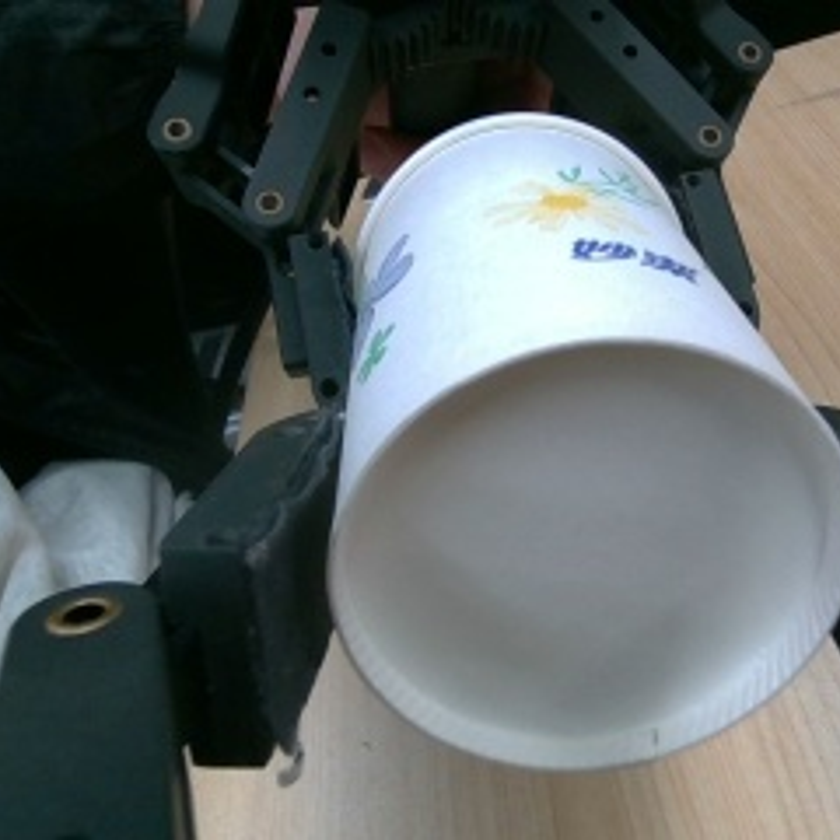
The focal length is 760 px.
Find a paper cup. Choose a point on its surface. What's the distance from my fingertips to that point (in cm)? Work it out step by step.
Where the fingertips would meet: pixel (569, 463), depth ~ 11.2 cm
Paper cup: pixel (600, 512), depth ~ 7.6 cm
Ahead = object depth - fingertip depth = 7.6 - 11.2 = -3.6 cm
Right of the fingertips ~ 0.0 cm
Down from the fingertips ~ 0.3 cm
Straight-line distance = sqrt(ahead**2 + right**2 + down**2) = sqrt((-3.6)**2 + 0.0**2 + 0.3**2) = 3.6 cm
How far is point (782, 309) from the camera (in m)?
0.318
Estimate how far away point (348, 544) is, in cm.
7.5
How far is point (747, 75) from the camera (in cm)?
15.4
